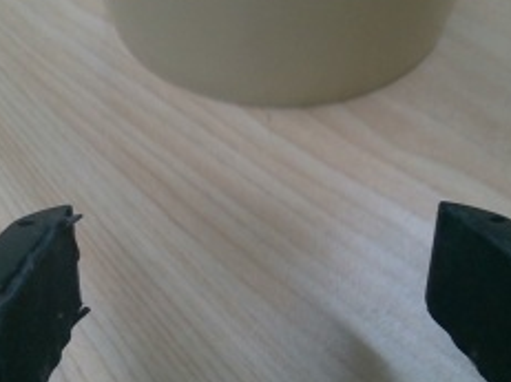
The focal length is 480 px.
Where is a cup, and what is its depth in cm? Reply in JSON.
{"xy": [268, 16], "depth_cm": 13.1}
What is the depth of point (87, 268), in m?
0.135
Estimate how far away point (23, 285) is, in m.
0.068
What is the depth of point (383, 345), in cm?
12.0
